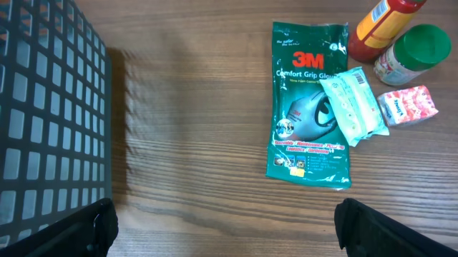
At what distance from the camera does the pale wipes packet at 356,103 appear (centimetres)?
37.2 centimetres
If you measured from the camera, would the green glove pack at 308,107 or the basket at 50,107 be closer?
the basket
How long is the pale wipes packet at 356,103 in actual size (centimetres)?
11.5 centimetres
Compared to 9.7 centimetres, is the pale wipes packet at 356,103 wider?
nope
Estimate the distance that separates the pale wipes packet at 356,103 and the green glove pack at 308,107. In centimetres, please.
7.4 centimetres
